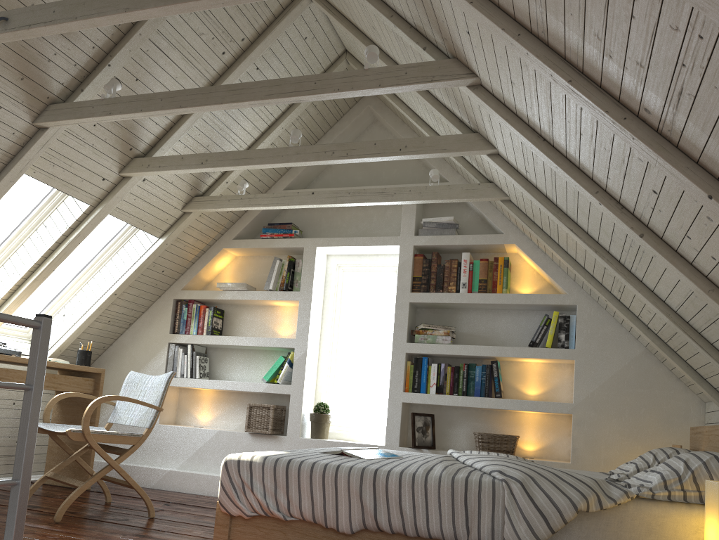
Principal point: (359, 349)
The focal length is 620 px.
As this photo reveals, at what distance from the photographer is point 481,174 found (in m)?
3.49

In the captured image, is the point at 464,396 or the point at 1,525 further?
the point at 464,396

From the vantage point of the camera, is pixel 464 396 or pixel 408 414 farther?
pixel 408 414

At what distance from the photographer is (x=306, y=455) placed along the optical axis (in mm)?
2387

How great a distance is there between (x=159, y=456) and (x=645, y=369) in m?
3.31

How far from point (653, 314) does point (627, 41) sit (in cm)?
180

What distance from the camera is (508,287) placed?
3.91 metres

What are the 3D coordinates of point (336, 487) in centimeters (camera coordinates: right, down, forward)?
(-8, 46, 208)

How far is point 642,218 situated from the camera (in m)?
2.03

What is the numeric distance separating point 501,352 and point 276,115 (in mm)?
2066

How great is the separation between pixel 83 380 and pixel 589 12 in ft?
12.2

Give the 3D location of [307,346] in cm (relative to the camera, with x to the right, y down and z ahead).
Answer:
(-35, -2, 424)

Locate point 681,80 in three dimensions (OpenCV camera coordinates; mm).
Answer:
(656, -549, 1258)

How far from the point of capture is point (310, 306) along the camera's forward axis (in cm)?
426

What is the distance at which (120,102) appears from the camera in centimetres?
278

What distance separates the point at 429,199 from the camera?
3523mm

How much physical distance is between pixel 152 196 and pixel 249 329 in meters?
1.22

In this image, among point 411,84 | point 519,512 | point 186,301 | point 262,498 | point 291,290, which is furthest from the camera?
point 186,301

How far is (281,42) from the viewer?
3.51 m

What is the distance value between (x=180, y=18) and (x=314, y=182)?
68.2 inches

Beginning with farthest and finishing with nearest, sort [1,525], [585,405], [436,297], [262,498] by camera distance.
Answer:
[436,297] > [585,405] > [1,525] > [262,498]

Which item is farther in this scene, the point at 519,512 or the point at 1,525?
the point at 1,525

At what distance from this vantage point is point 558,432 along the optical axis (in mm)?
3835
